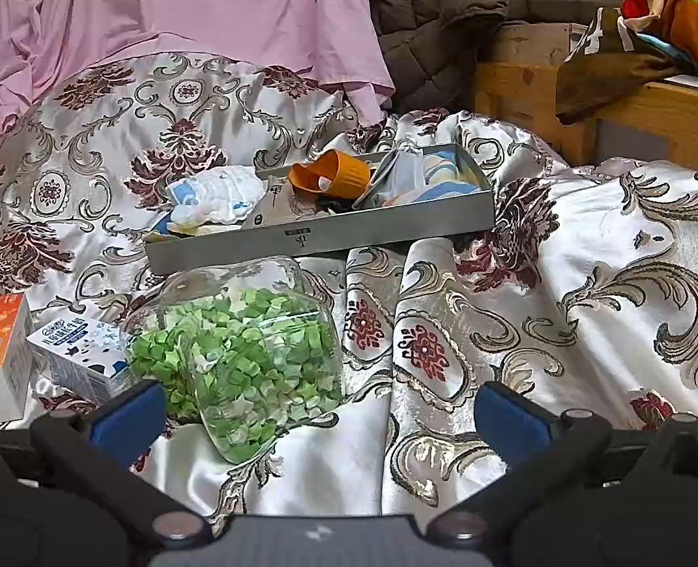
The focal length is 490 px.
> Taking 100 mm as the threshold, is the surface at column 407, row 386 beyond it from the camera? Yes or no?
Yes.
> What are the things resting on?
A shiny patterned fabric cover
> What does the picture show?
A gripper faces a patterned fabric cover holding a clear container of small green pieces, a long grey tray of odds and ends, and small boxes.
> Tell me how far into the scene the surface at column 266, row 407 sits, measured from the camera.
Depth: 270 mm.
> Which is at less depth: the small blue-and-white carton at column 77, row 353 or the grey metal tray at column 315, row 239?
Going with the small blue-and-white carton.
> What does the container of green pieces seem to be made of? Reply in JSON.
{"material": "clear plastic or glass"}
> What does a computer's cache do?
It keeps frequently used data close at hand so it can be accessed faster.
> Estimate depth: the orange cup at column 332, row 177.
The depth is 495 mm.
